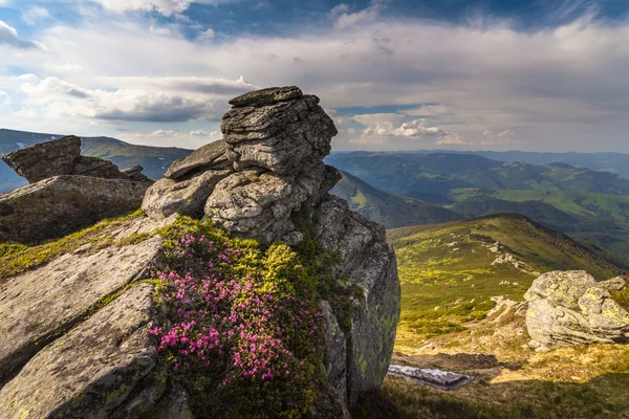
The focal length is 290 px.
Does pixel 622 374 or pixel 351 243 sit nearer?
pixel 351 243

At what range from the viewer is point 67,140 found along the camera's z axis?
1265 inches

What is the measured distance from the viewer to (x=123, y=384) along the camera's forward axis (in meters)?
10.2

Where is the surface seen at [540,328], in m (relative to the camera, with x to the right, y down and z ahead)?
(36.73, 19.35, 46.88)

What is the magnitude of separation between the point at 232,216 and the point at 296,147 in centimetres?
897

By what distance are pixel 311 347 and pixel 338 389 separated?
407 cm

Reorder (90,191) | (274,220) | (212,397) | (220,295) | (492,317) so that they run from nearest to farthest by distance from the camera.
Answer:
(212,397) → (220,295) → (274,220) → (90,191) → (492,317)

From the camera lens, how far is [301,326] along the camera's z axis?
15148mm

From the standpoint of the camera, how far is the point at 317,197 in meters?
26.9

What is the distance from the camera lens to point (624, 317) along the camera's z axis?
3809cm

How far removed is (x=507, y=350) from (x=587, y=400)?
2383cm

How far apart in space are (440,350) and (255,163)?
54.2m

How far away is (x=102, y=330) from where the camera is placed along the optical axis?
1219 centimetres

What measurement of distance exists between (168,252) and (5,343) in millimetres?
7161

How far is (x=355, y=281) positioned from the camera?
22234mm

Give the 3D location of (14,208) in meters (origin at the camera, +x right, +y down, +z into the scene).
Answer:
(-23.68, -0.04, 22.73)

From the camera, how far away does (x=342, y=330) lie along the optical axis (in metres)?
18.4

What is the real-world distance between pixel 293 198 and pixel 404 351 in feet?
181

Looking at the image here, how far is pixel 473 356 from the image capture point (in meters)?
48.1

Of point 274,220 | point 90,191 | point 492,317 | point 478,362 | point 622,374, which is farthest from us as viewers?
point 492,317

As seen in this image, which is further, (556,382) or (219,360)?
(556,382)

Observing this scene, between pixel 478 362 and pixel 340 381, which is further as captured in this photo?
pixel 478 362

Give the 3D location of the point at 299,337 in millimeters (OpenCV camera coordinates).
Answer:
(-766, 6473, 14531)
